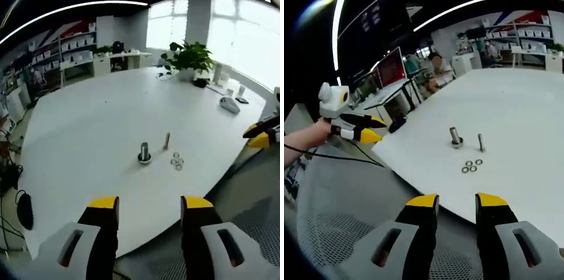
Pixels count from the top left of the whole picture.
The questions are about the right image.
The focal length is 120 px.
(1) Can you see whether the stud at pixel (455,138) or the surface at (511,52) is farther from the camera?
Solution: surface at (511,52)
(2) Estimate the camera's range to the monitor at pixel (391,67). [centimetres]
Solution: 77
(3) I want to know how far the surface at (397,84) is from the camera. [centimetres]
Solution: 80
(4) So how far away from us is the surface at (363,116) in this picture in centimetres?
Solution: 30
(5) Does the gap between the lens and the surface at (527,57) exceed 200 cm?
Solution: yep
(6) Can you tell how far the surface at (458,62) is from the camera in centimetres?
Solution: 295
(7) How far from the camera would you say the surface at (478,52) is in centimetres?
Solution: 294
